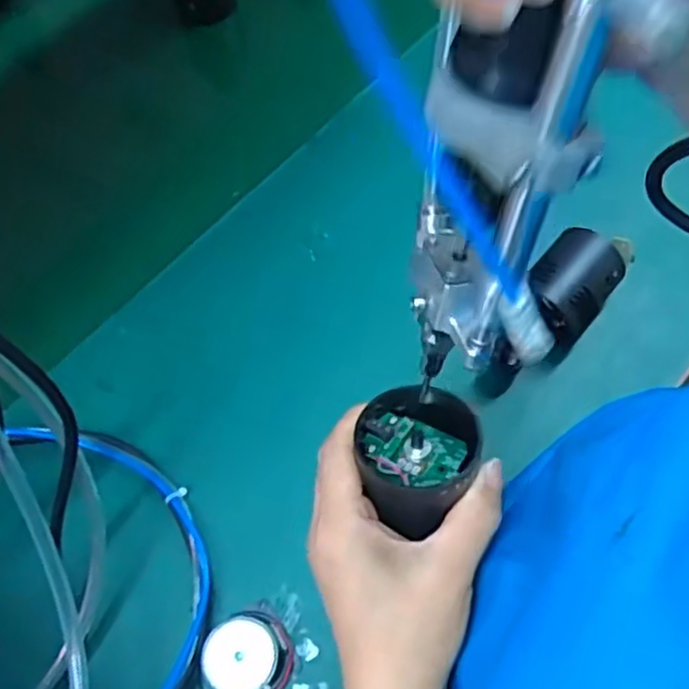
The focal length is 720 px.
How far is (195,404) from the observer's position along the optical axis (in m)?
0.527

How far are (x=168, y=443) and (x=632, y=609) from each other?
0.388 metres

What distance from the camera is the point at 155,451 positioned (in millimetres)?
504

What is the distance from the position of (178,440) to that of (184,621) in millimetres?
122

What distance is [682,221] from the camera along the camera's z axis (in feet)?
0.855

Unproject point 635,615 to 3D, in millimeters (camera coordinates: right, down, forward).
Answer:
(71, 66, 170)

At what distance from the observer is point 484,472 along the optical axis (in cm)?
30.9

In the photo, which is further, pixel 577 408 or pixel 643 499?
pixel 577 408

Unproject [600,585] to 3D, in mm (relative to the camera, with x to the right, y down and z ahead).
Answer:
(68, 65, 186)

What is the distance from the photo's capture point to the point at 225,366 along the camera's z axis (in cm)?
54.3

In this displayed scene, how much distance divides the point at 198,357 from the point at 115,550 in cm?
14.6

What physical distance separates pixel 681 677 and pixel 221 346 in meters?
0.435

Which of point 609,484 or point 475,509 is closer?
point 609,484

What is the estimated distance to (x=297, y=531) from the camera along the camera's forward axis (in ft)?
1.650

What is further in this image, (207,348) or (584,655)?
(207,348)

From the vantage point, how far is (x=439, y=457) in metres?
0.316

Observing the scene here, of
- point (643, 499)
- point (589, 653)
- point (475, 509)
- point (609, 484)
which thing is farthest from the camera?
point (475, 509)

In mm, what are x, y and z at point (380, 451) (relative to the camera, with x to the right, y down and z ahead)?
(16, 47, 315)

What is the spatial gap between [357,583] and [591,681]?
12.6 cm

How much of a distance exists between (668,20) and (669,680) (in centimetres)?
13.9

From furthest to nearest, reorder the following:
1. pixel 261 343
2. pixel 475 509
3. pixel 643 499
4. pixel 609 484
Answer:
pixel 261 343 > pixel 475 509 > pixel 609 484 > pixel 643 499

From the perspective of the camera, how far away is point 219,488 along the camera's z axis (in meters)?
0.503

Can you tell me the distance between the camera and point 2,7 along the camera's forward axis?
0.699 m
